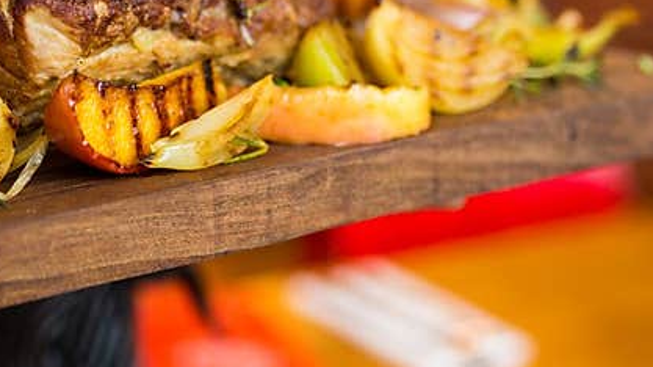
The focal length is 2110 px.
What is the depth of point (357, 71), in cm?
87.9
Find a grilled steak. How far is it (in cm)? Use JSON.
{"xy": [72, 18], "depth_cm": 80.9}
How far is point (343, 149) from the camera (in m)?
0.838
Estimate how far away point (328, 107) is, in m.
0.844
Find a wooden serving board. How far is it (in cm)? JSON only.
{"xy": [91, 204], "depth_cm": 75.9}
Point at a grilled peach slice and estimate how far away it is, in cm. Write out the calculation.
Pixel: (127, 115)
Endpoints: (49, 137), (224, 88)
Size in pixels = sqrt((224 - 49)**2 + (137 - 88)**2) = 182 px
Real size ~ 6.8 cm
Distance = focal length * real size / size in pixels = 2110 * 6.8 / 182 = 78.8 cm
